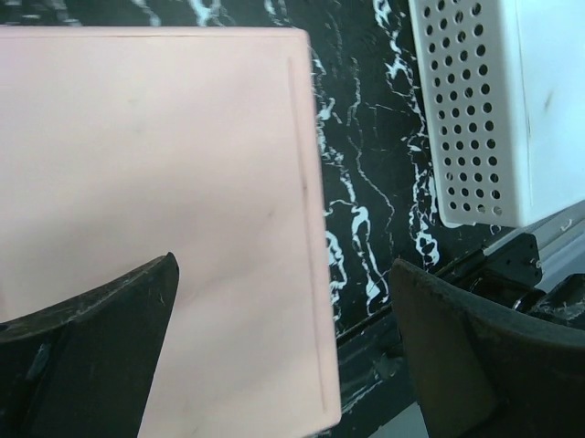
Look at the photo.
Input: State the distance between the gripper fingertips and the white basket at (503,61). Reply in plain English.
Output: The white basket at (503,61) sits 244 mm from the gripper's fingertips.
